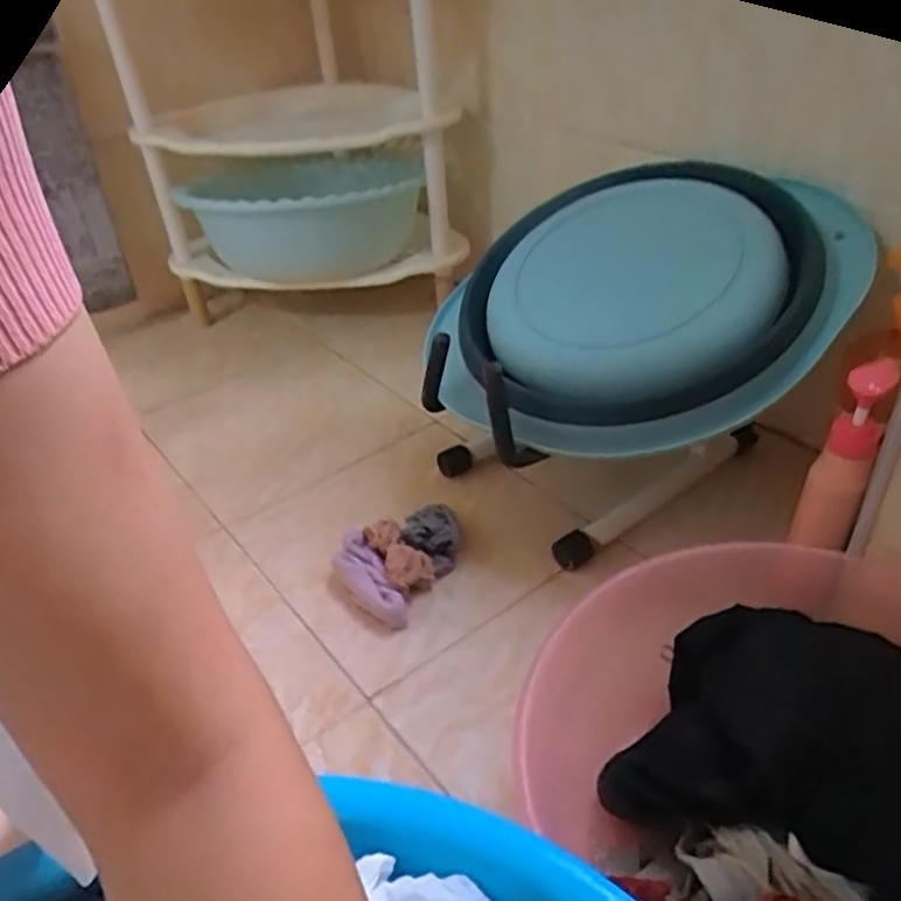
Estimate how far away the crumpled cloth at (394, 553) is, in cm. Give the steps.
Opposite edges: (380, 520), (420, 590)
Real size ≈ 7.9 cm
Size in the image = √((420 - 380)² + (590 - 520)²) = 81 px
Focal length ≈ 750 px
Distance from the camera = focal length × real size / size in the image = 750 × 7.9 / 81 = 73.1 cm
